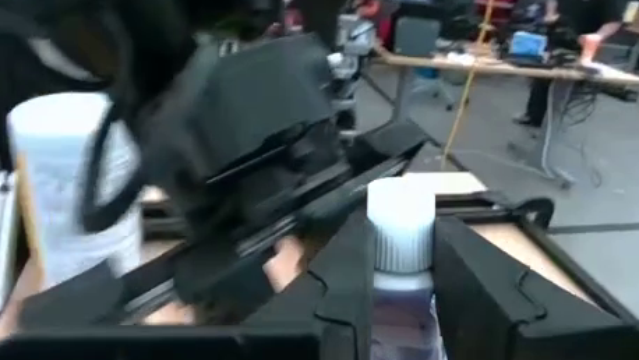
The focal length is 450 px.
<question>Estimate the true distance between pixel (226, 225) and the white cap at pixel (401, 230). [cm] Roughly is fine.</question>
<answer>Approximately 10 cm</answer>
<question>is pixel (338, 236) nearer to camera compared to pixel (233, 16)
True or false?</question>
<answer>True</answer>
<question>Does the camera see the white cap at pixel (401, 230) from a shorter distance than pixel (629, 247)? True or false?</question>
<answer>True</answer>
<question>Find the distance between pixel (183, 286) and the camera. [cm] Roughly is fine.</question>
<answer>Approximately 17 cm</answer>
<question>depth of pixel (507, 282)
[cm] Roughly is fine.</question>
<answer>Approximately 7 cm</answer>
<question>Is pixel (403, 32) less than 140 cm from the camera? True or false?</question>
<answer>False</answer>
